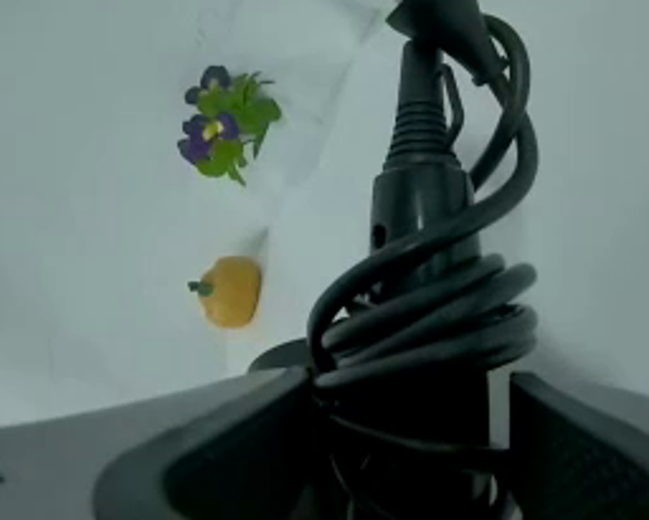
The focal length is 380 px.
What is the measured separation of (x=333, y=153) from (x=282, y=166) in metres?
0.062

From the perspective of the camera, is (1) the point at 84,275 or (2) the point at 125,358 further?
(2) the point at 125,358

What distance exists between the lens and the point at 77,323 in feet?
2.115

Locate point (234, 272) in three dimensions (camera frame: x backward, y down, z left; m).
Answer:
(-0.515, 0.018, 0.118)

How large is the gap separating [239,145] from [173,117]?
11.3cm

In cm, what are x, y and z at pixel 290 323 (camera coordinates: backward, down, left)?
(-39.7, 6.4, 3.5)

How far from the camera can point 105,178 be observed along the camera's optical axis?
1.553 ft

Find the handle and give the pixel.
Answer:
(424, 285)

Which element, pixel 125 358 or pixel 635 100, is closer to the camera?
pixel 635 100

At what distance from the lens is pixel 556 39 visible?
14.0cm

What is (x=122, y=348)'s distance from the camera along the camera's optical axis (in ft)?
2.302

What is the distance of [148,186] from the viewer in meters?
0.488

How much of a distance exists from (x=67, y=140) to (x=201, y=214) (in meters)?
0.196

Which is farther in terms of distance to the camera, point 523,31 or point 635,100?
point 523,31

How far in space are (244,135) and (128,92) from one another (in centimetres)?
16.0

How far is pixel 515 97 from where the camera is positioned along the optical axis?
94 mm

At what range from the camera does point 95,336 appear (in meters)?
0.670

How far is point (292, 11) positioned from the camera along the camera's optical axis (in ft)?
1.185
